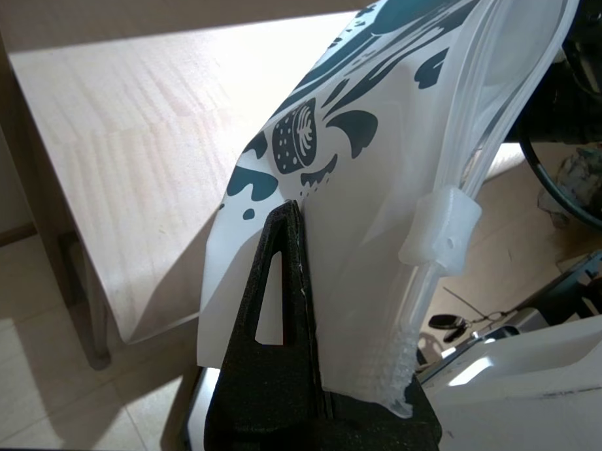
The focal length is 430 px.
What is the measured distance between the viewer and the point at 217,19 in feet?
1.195

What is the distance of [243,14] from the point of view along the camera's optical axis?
1.245 feet

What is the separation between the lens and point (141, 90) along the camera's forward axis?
0.305m

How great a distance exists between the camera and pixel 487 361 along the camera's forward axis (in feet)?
1.541

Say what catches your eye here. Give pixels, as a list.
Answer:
- white zip slider [442, 228]

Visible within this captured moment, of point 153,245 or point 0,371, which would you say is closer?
point 153,245

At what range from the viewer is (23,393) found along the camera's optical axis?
2.714 feet

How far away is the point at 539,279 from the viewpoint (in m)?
1.614

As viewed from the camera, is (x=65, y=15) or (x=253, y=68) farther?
(x=253, y=68)

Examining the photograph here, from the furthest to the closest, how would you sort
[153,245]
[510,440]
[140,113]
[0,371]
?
1. [0,371]
2. [510,440]
3. [140,113]
4. [153,245]

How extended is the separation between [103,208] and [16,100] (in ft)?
0.394

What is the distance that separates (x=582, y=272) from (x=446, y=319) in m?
0.202

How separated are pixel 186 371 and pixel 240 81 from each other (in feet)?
2.670

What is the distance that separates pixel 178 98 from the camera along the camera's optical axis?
0.315 metres

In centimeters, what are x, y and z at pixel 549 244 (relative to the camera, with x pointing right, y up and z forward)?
(94.1, -7.3, 170.1)

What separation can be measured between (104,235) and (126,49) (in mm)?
154

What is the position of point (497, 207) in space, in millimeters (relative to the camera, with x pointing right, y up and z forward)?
(726, 68, 1656)

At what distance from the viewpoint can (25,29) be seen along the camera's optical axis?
0.930 ft
